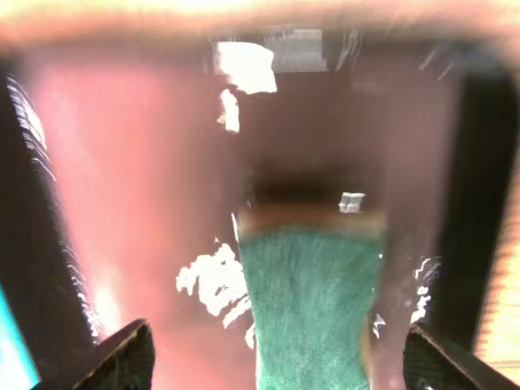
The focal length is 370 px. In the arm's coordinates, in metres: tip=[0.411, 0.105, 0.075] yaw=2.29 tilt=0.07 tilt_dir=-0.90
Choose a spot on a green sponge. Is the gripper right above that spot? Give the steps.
Green sponge: at (309, 267)
Where the gripper would land: (289, 210)
Error right in the picture ≈ 0.009 m
Error up in the picture ≈ -0.015 m
Picture right, in the arm's axes = (cos(yaw), sin(yaw)) = (cos(2.29), sin(2.29)) = (-0.659, 0.752)
Picture up, in the arm's axes = (-sin(yaw), cos(yaw)) = (-0.752, -0.659)
Move = error right × picture right + error up × picture up = 0.009 × (-0.659, 0.752) + (-0.015) × (-0.752, -0.659) = (0.005, 0.017) m
Goal = tip + move = (0.411, 0.105) + (0.005, 0.017) = (0.416, 0.122) m
Distance to move = √(0.005² + 0.017²) = 0.018 m
Lined up (within 0.02 m)? 0.018 < 0.02, so yes
